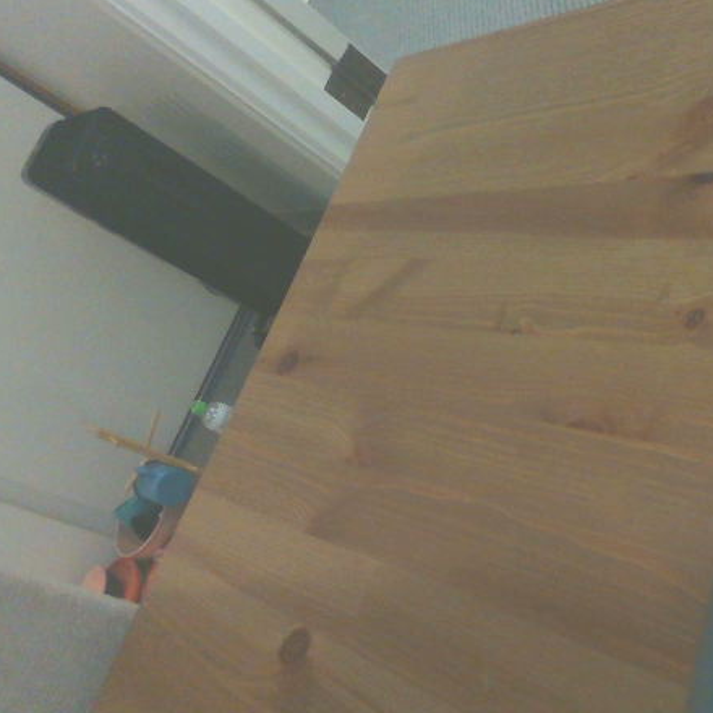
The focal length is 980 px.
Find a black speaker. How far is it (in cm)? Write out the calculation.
Pixel: (93, 161)
Opposite edges: (145, 248), (193, 164)
Apparent span = √((193 − 145)² + (248 − 164)²) = 97 px
True span ≈ 21.5 cm
Depth = focal length × true span / apparent span = 980 × 21.5 / 97 = 217.2 cm
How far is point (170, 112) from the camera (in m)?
2.137
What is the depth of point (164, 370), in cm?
256.9
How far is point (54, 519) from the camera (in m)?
2.398
